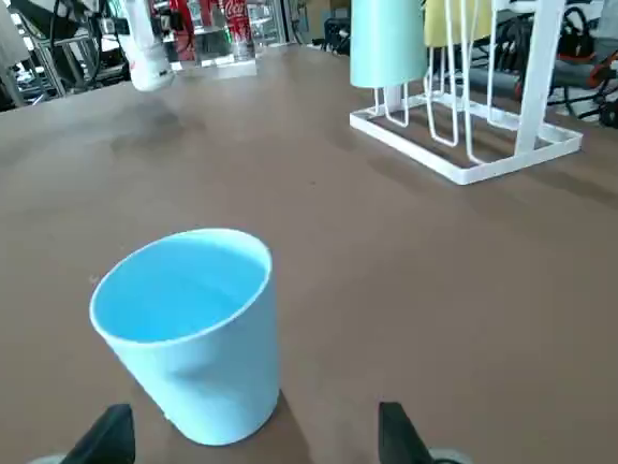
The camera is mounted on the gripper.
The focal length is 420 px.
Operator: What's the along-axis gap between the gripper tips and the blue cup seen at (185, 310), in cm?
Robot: Around 6.4 cm forward.
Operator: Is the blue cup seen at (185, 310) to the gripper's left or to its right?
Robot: From what I can see, left.
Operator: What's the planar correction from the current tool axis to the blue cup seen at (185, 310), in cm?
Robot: You'd move 4.2 cm left and 2.1 cm up.
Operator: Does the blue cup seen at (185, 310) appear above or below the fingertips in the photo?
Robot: The blue cup seen at (185, 310) appears above the fingertips in the photo.
